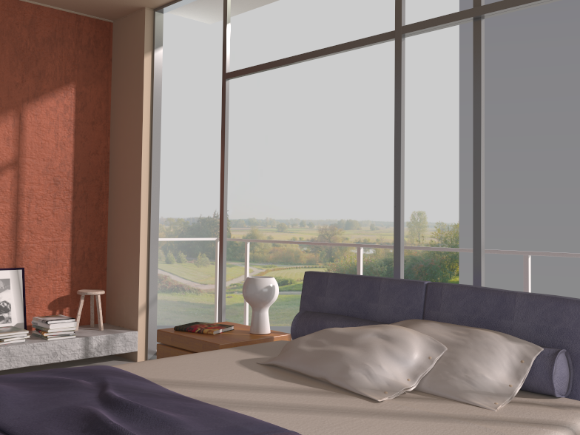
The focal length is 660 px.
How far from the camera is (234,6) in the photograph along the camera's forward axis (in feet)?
18.9

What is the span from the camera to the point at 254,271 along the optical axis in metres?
22.8

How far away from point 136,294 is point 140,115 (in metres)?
1.60

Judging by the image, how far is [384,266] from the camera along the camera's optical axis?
76.0 feet

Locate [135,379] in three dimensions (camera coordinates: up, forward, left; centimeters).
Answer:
(-66, 270, 64)

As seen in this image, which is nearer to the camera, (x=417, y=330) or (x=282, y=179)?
(x=417, y=330)

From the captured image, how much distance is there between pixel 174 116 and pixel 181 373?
67.0ft

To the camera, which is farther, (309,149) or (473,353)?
(309,149)

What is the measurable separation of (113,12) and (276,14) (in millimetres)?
17799

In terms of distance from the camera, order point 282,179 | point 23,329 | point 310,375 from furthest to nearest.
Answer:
point 282,179, point 23,329, point 310,375

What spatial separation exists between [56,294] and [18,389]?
354 centimetres

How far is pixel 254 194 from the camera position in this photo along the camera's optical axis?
897 inches

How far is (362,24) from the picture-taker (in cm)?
2316

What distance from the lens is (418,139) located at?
2329 cm

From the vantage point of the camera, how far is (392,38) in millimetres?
4004

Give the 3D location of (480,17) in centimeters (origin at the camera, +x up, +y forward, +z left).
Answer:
(109, 359, -104)

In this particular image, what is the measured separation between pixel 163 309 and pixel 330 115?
8870 mm

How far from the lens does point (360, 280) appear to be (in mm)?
3577

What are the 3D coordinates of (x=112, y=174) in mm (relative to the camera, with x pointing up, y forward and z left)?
(402, 6130, 1675)

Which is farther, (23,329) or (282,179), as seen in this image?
(282,179)

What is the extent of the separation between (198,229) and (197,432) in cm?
2081

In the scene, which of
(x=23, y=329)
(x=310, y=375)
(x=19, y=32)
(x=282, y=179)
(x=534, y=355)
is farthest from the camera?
(x=282, y=179)

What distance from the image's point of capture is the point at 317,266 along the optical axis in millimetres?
22949
